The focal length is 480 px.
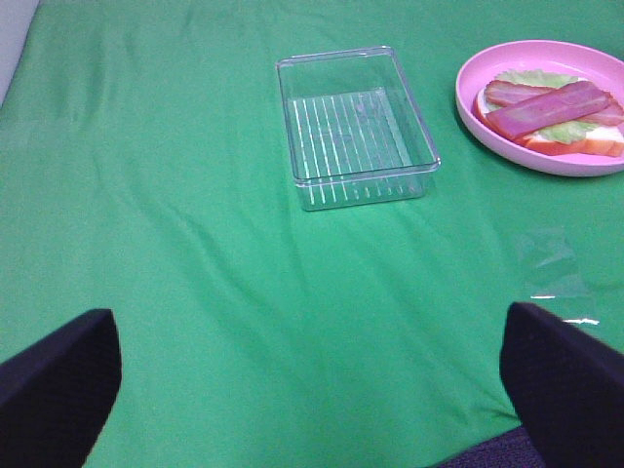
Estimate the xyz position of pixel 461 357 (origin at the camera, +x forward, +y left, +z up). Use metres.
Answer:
(0.363, -0.114, -0.109)

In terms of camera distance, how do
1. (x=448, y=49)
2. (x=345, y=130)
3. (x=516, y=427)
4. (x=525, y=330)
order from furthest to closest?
(x=448, y=49) > (x=345, y=130) > (x=516, y=427) > (x=525, y=330)

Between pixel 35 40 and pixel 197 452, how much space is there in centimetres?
59.9

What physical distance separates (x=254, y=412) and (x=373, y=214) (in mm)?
204

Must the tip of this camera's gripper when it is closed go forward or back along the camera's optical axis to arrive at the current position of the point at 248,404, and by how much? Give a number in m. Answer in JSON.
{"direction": "forward", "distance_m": 0.226}

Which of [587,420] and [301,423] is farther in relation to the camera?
[301,423]

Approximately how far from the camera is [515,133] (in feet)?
1.569

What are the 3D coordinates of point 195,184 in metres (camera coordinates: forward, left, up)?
(0.485, 0.115, 0.028)

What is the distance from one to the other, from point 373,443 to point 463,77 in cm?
39.5

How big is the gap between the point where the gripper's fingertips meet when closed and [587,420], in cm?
6.0

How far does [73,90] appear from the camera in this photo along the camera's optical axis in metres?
0.589

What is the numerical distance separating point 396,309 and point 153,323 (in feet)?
0.644

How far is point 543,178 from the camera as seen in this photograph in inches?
18.65

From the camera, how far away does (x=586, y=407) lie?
0.090 meters

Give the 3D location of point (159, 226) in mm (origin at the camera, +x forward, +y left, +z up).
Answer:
(453, 141, -13)

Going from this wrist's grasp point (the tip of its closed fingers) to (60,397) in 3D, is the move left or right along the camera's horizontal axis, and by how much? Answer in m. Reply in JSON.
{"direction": "left", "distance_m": 0.048}

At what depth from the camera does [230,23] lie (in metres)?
0.674

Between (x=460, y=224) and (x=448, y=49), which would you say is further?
(x=448, y=49)

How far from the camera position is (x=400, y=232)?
43.8 centimetres

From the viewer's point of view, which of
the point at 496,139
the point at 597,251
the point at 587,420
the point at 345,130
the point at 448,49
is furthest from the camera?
the point at 448,49

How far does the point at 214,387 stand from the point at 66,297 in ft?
0.509

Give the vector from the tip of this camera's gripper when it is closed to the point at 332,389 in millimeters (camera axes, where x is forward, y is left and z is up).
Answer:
(230, -17, -97)

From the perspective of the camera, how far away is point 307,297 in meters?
0.399

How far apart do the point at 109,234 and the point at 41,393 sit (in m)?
0.387

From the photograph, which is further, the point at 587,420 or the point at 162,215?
the point at 162,215

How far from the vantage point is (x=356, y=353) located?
36.8 centimetres

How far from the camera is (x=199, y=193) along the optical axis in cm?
47.8
